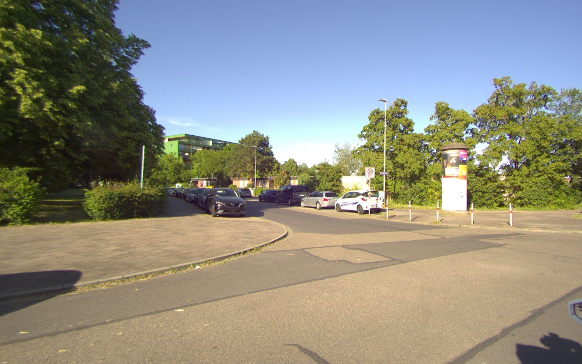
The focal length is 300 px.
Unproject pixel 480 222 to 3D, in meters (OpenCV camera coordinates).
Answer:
(8.07, 1.60, 12.83)

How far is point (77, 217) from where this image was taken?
11.3 m

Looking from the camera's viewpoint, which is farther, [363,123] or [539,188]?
[363,123]

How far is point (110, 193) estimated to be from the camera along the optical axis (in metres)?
12.1

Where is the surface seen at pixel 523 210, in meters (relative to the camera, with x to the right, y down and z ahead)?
(15.46, 1.66, 19.99)

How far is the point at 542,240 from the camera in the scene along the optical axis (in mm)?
9112

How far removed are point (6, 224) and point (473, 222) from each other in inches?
685

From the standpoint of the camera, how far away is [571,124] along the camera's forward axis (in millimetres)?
23698

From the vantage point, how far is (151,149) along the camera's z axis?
50.2 ft

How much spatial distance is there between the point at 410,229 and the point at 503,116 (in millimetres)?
18119

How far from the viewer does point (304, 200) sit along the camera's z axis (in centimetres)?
2633

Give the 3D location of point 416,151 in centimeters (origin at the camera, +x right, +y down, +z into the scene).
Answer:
(1025, -265, 2485)

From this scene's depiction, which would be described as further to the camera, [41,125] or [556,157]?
[556,157]

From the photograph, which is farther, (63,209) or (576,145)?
(576,145)

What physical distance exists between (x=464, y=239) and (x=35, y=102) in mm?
15549

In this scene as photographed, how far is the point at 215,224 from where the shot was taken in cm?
1107

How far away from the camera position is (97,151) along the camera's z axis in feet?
50.2

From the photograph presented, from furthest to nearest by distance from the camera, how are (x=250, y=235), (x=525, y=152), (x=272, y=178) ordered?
(x=272, y=178) → (x=525, y=152) → (x=250, y=235)

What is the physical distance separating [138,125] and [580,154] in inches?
1216

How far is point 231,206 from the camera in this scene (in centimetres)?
1567

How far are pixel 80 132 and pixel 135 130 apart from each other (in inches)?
103

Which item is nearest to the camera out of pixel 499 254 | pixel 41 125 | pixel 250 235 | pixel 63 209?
pixel 499 254

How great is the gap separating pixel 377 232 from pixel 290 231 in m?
2.94
